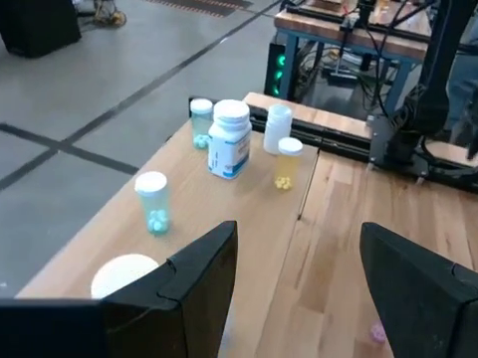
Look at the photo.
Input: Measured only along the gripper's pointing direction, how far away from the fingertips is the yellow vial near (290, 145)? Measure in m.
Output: About 0.255 m.
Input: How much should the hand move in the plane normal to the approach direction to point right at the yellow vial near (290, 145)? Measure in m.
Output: Right: 0.005 m and down: 0.030 m.
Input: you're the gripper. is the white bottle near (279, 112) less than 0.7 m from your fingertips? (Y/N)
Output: Y.
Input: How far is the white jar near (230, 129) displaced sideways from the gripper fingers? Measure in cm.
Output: Left: 6.1 cm.
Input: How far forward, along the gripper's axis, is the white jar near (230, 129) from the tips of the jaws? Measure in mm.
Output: About 259 mm.
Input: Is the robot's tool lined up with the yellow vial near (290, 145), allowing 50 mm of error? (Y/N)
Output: Y.
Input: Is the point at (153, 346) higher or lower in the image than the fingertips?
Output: Lower.
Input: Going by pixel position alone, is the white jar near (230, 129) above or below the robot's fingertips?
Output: Above.
